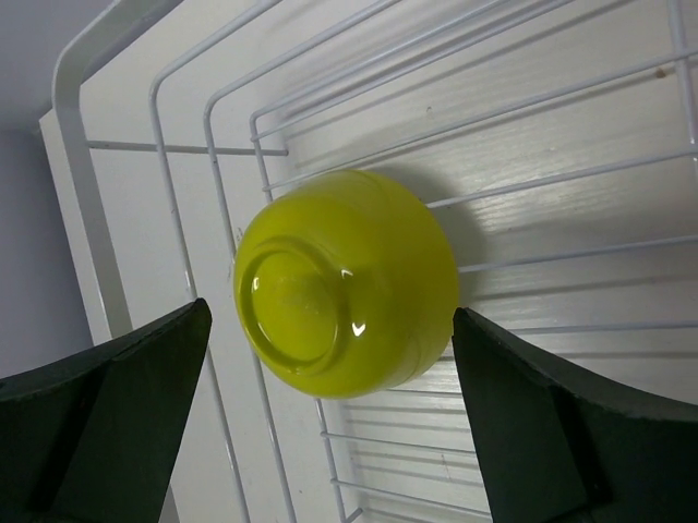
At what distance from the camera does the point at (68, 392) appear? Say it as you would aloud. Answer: Eight centimetres
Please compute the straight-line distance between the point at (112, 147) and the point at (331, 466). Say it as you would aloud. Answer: Twenty-three centimetres
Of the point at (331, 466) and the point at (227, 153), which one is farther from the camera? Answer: The point at (331, 466)
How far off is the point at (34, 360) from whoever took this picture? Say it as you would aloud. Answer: Forty-four centimetres
